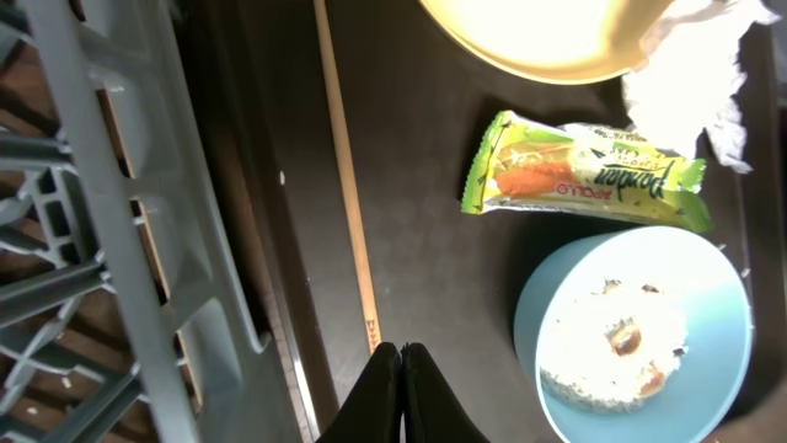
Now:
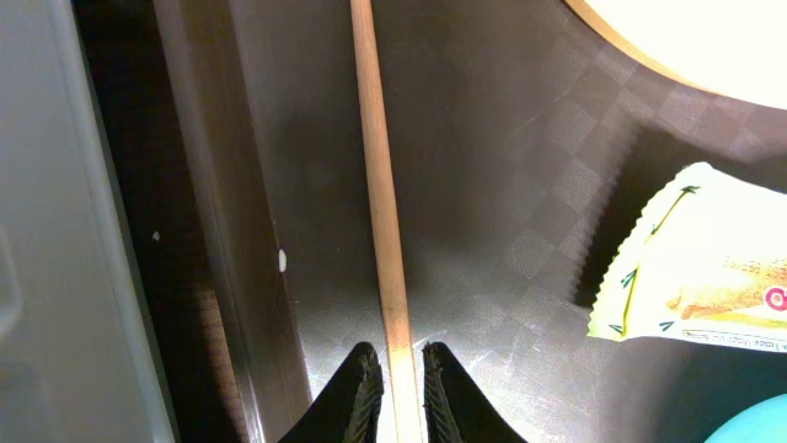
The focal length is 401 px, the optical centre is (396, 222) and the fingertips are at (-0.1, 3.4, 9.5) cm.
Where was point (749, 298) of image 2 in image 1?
[547, 188]
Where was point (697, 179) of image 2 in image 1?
[507, 119]
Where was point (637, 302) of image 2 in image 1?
[487, 191]
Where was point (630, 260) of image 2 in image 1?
[481, 167]
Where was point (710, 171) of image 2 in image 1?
[513, 114]
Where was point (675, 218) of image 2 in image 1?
[501, 142]
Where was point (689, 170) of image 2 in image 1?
[502, 113]
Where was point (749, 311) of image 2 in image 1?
[546, 195]
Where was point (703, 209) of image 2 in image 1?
[515, 136]
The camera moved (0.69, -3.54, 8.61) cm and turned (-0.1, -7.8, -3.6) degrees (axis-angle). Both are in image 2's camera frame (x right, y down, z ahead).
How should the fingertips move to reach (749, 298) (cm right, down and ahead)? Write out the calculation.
In image 1: (547, 188)
Lens distortion: small
Without the rotation = (547, 188) rotated by (0.1, 7.8, 3.6) degrees = (615, 197)
Parallax in x = 615 - 749 = -134 px
Pixels from centre = 615 - 396 = 219 px
Depth = (focal length * move right - pixels from centre * move ahead) / parallax = (401 * 0.69 - 219 * 8.61) / (-134) = (276.69 - 1885.59) / (-134) = -1608.9 / (-134) = 12.0 cm
Right of the camera = (x - centre x) * depth / focal length = (749 - 396) * 12.0 / 401 = 10.6 cm
Down from the camera = (y - centre y) * depth / focal length = (298 - 222) * 12.0 / 401 = 2.3 cm
From the fingertips = (right, down, depth) - fingertips = (10.6, 2.3, 12.0) - (-0.1, 3.4, 9.5) = (10.7, -1.1, 2.5) cm
Between the fingers? no
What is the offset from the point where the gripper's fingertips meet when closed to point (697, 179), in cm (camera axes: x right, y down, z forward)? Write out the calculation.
In image 1: (507, 119)
Lens distortion: small
Without the rotation = (507, 119) rotated by (0.1, 7.8, 3.6) degrees = (575, 122)
Parallax in x = 575 - 697 = -122 px
Pixels from centre = 575 - 396 = 179 px
Depth = (focal length * move right - pixels from centre * move ahead) / parallax = (401 * 0.69 - 179 * 8.61) / (-122) = (276.69 - 1541.19) / (-122) = -1264.5 / (-122) = 10.4 cm
Right of the camera ≈ 8.0 cm
Down from the camera ≈ -1.1 cm
From the fingertips = (right, down, depth) - fingertips = (8.0, -1.1, 10.4) - (-0.1, 3.4, 9.5) = (8.1, -4.5, 0.9) cm
Between the fingers? no
